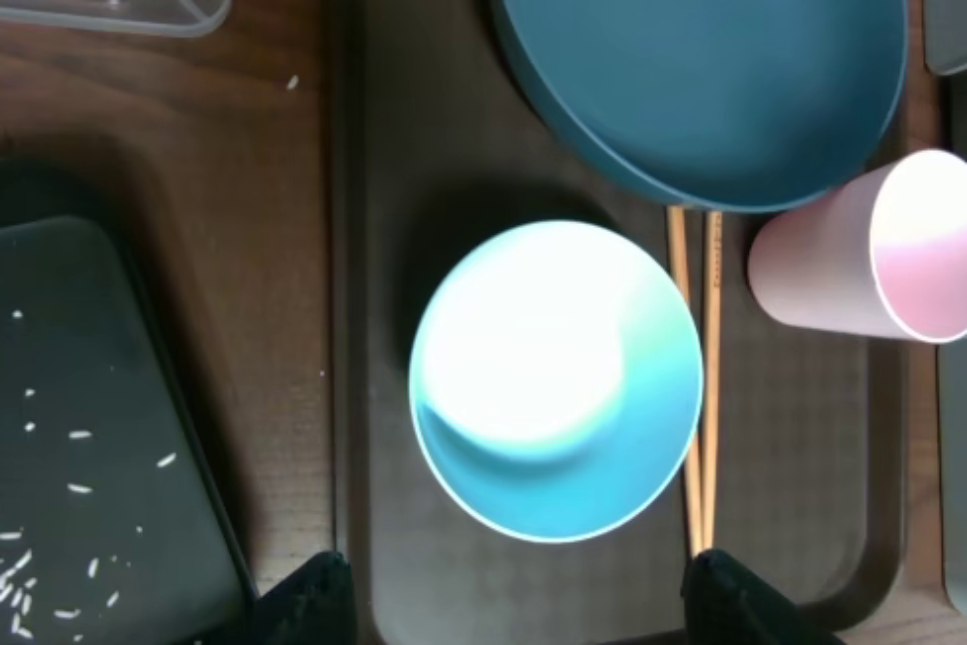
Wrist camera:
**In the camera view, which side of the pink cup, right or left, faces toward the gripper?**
left

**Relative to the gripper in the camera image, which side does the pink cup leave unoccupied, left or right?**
left

